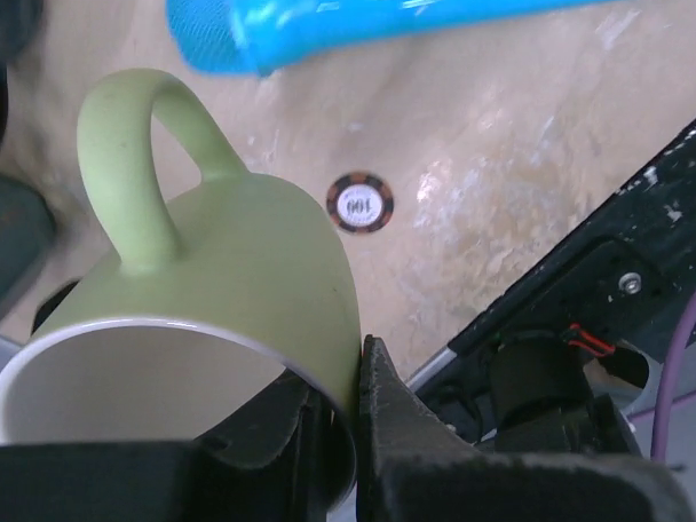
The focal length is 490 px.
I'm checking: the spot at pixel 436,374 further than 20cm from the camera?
Yes
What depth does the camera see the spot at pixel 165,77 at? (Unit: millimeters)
112mm
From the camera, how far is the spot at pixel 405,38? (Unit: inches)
9.5in
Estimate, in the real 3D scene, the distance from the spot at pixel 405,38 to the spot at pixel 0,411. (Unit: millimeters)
219mm
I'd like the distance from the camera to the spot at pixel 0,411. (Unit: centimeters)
11.0cm
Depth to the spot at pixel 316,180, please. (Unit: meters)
0.288m
